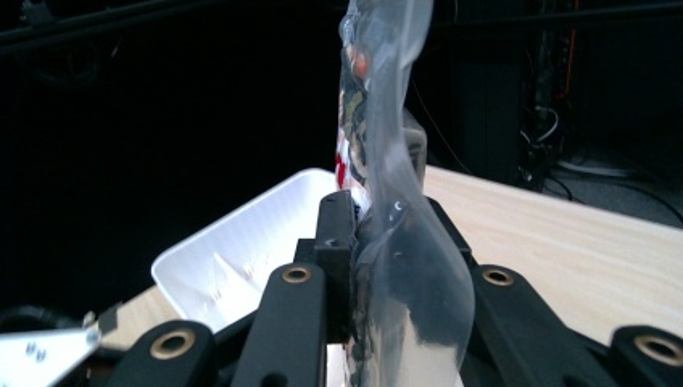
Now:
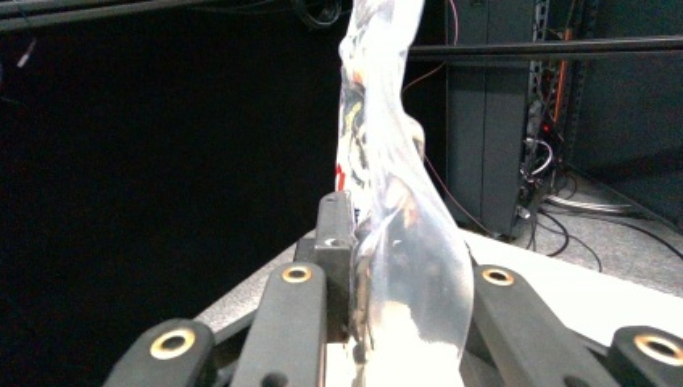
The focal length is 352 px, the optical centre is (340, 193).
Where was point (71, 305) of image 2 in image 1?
[148, 228]
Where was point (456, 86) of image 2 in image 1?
[460, 57]
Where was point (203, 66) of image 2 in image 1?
[239, 47]
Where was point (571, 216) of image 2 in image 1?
[578, 181]
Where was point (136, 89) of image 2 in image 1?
[189, 67]
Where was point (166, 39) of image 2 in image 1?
[211, 27]
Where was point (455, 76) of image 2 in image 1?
[459, 48]
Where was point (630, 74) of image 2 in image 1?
[637, 41]
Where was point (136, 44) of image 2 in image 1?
[189, 32]
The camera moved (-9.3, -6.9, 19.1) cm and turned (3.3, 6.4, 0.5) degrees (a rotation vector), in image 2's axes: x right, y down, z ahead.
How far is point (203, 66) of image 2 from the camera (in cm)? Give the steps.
Same point in image 1: (239, 47)
Lens distortion: small
Corrected for the turn = (239, 47) rotated by (-3.3, -6.4, -0.5) degrees = (196, 66)
Parallax in x = 196 − 203 = -7 px, too small to triangulate
Depth by eye ≈ 79.2 cm
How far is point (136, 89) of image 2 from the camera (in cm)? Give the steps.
Same point in image 1: (189, 67)
Lens distortion: small
Corrected for the turn = (189, 67) rotated by (-3.3, -6.4, -0.5) degrees = (142, 85)
Parallax in x = 142 − 136 = 6 px, too small to triangulate
Depth by eye ≈ 70.3 cm
